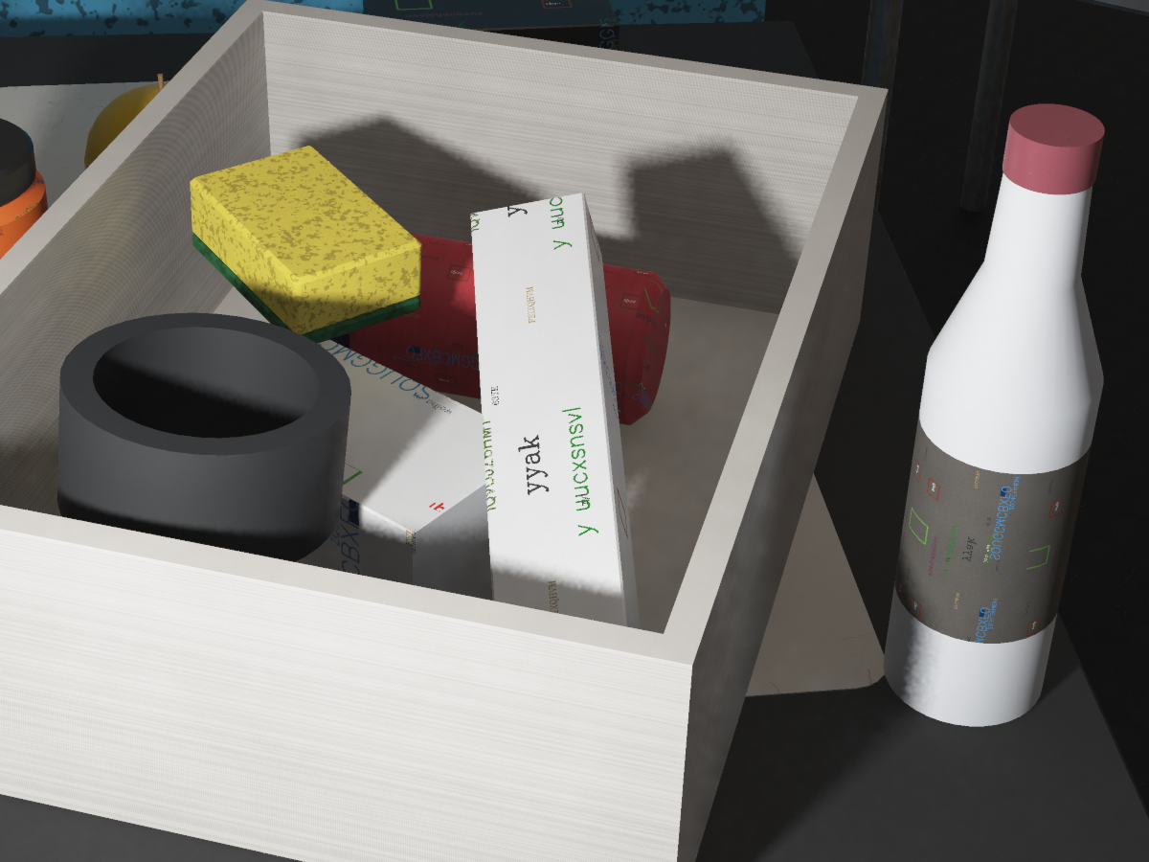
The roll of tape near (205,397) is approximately 96 mm in width.
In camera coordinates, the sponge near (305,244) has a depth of 866 mm.
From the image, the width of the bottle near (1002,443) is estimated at 59 mm.
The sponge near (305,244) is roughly 66 mm across.
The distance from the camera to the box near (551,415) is 777 mm.
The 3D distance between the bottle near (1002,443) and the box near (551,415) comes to 156 mm.
